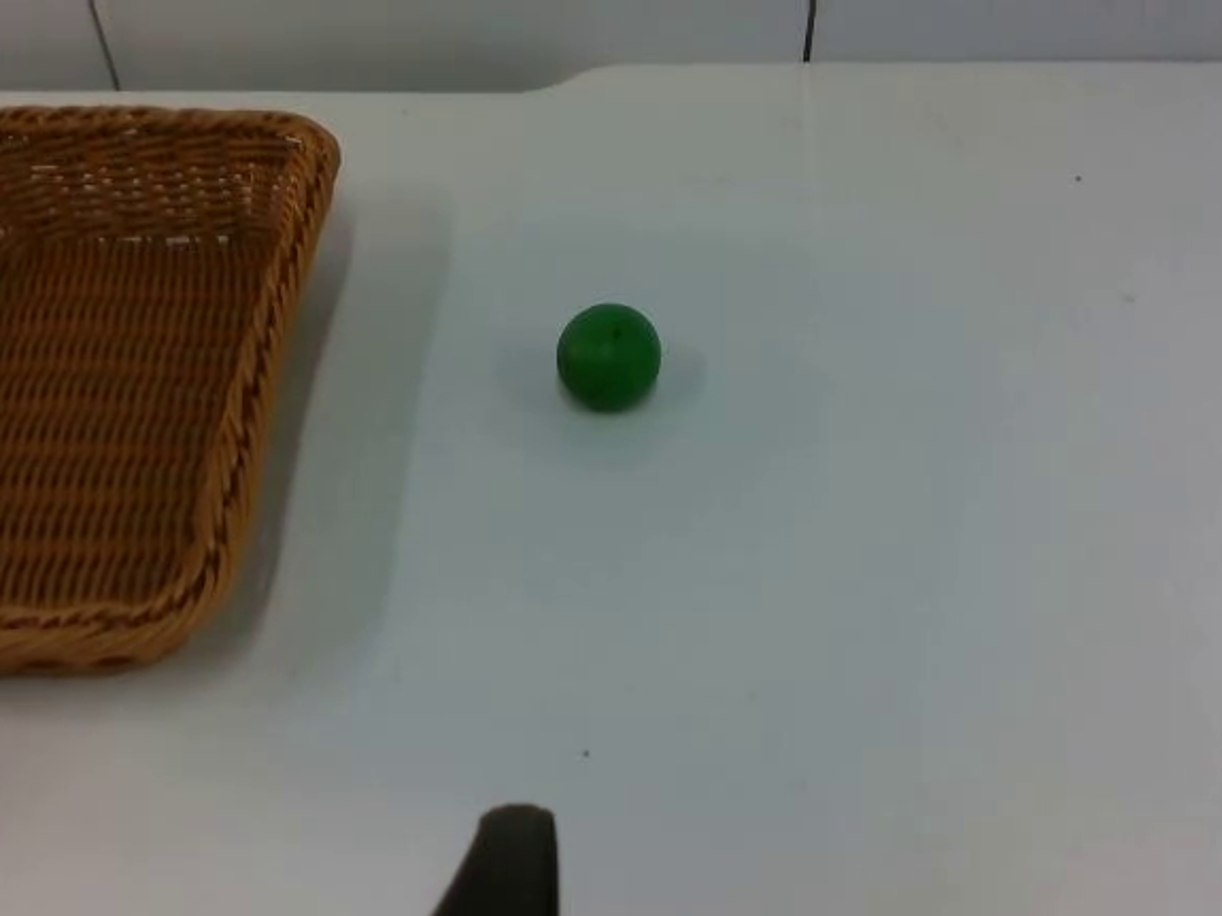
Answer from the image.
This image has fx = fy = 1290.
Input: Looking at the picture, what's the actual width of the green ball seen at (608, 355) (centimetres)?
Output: 4.4 centimetres.
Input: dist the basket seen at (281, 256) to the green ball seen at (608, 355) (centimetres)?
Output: 13.9 centimetres.
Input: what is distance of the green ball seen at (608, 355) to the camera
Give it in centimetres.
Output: 53.0 centimetres.
